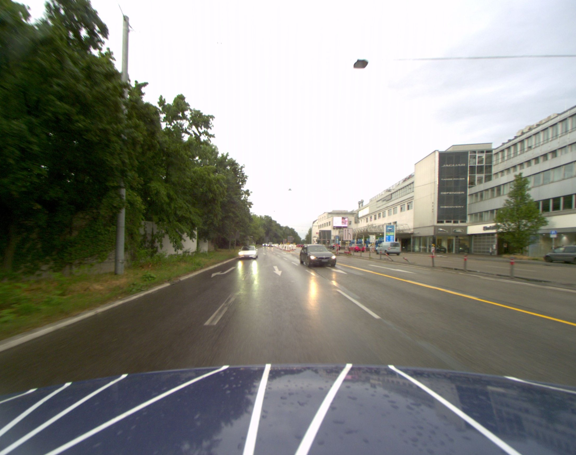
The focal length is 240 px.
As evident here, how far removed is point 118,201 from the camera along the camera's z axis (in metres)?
8.23

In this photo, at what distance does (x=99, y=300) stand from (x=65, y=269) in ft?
14.6

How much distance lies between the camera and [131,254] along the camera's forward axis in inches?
460

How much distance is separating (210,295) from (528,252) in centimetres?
4272

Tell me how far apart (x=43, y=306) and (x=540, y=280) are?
1789cm

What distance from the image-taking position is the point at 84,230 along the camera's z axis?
933 centimetres

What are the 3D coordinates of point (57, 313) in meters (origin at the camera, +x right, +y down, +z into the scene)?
(-5.07, 1.89, 4.73)

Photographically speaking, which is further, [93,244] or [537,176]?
[537,176]

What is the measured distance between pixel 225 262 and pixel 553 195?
38121 mm

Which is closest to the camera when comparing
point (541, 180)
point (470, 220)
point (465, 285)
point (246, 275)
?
point (465, 285)

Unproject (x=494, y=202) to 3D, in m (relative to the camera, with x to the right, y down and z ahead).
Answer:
(31.59, -3.65, 40.16)

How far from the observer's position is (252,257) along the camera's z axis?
24562 millimetres

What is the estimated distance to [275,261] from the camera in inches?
847

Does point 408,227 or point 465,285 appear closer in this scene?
point 465,285

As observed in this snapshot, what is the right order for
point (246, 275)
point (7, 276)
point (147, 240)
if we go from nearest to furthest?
1. point (7, 276)
2. point (246, 275)
3. point (147, 240)

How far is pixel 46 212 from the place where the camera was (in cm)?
848

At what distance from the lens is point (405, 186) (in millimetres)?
60872

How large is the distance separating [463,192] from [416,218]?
942cm

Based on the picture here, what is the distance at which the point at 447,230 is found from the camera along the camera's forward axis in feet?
153

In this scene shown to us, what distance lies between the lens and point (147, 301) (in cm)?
694

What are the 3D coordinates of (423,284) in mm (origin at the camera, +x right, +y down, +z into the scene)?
(5156, 2225, 9550)

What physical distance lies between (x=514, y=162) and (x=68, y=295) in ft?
185

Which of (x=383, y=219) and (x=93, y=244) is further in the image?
(x=383, y=219)
